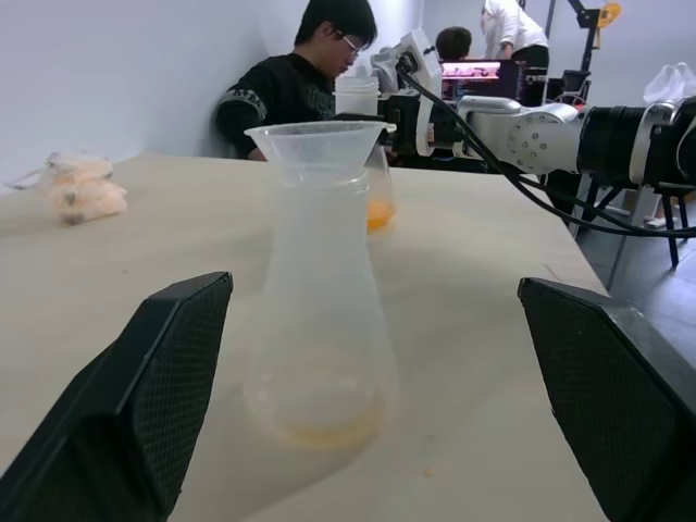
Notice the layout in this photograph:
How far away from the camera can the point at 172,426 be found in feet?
0.22

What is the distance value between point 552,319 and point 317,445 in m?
0.15

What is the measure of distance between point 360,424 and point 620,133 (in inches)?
11.04

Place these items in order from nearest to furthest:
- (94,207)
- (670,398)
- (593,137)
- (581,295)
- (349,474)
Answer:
(670,398) < (581,295) < (349,474) < (593,137) < (94,207)

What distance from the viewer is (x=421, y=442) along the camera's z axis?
21.0 cm

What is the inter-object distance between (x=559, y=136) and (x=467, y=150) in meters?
0.08

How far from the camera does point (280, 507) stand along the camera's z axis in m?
0.18

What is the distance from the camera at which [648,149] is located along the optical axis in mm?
301

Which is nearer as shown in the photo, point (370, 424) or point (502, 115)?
point (370, 424)

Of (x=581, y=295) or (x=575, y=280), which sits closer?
(x=581, y=295)

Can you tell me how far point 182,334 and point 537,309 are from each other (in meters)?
0.07

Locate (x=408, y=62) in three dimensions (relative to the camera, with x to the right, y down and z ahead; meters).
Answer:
(0.056, -0.183, 0.393)

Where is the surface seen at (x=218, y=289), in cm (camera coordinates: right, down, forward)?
(-2.7, 0.6, 9.0)

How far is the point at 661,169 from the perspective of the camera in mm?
299

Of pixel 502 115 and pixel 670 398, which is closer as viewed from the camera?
pixel 670 398

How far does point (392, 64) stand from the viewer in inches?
15.54

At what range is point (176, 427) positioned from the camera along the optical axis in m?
0.07

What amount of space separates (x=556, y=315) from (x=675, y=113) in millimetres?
298

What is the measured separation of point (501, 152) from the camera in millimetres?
383

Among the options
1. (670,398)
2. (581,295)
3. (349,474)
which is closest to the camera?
(670,398)

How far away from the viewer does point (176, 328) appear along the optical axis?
0.07 metres

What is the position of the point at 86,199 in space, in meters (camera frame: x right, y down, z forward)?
(-0.322, -0.077, 0.527)

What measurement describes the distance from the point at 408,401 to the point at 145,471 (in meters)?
0.19
